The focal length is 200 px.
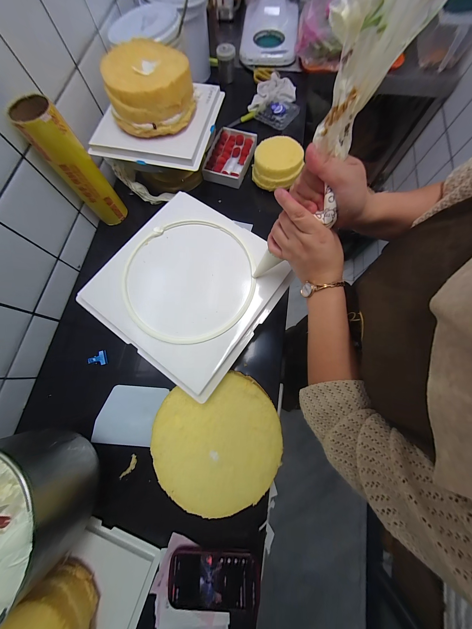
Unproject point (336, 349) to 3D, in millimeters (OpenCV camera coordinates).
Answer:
(131, 45, 264)

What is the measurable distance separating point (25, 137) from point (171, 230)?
0.335 m

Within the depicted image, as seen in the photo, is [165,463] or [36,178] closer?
[165,463]

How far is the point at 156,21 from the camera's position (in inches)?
22.44

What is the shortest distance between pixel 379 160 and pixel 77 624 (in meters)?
2.047

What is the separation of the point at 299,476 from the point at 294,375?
0.549 metres

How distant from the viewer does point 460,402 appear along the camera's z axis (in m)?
0.138

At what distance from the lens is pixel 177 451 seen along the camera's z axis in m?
0.380

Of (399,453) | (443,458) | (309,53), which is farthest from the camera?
(309,53)

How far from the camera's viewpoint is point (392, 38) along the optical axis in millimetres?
153

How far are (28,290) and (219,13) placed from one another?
1.356 m

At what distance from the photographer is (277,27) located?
81.6 cm

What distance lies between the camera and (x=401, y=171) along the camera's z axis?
1.026 meters

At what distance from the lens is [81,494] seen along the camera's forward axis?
0.360 meters

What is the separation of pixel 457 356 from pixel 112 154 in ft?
2.430

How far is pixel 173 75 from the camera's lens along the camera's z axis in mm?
451

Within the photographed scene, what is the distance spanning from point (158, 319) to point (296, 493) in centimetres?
121.5

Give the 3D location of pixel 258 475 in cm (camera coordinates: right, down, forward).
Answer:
(4.1, 29.2, 36.7)

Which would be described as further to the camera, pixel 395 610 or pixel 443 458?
pixel 395 610

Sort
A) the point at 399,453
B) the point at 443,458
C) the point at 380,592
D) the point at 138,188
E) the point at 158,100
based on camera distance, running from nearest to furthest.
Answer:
the point at 443,458
the point at 399,453
the point at 158,100
the point at 138,188
the point at 380,592

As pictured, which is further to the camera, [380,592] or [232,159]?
[380,592]

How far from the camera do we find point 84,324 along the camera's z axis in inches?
23.98

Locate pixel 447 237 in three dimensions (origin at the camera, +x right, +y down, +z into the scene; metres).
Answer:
(0.200, -0.073, 0.192)
